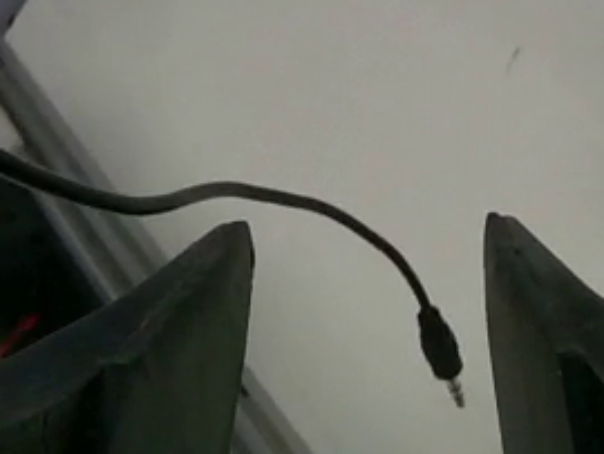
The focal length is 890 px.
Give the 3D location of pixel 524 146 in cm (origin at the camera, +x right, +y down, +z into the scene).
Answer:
(9.0, -3.2, 35.1)

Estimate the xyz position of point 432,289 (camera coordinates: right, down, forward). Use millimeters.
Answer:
(54, 25, 364)

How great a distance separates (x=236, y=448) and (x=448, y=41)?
20.5 centimetres

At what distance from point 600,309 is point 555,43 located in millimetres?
277

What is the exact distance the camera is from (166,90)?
1.740ft

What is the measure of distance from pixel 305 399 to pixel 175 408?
0.295 meters

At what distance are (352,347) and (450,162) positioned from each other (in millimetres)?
89

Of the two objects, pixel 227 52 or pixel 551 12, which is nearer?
pixel 551 12

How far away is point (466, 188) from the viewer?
0.365 m

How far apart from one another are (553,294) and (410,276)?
0.267 meters

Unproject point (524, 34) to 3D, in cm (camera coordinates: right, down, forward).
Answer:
(9.5, -8.2, 36.4)

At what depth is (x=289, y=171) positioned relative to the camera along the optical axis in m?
0.440

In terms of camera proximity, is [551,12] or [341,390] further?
[341,390]

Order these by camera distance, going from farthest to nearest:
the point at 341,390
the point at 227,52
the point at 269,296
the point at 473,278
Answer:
the point at 227,52 → the point at 269,296 → the point at 341,390 → the point at 473,278

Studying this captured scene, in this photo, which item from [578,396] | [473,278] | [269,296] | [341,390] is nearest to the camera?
[578,396]

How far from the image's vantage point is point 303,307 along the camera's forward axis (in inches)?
16.16

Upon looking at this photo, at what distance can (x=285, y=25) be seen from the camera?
0.473 metres

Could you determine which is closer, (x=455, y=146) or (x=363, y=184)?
(x=455, y=146)

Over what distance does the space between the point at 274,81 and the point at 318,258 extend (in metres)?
0.108

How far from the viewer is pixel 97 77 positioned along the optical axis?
58.5 centimetres

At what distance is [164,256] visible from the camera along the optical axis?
48.7 centimetres

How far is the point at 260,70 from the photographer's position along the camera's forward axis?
476mm

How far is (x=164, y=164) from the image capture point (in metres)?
0.511
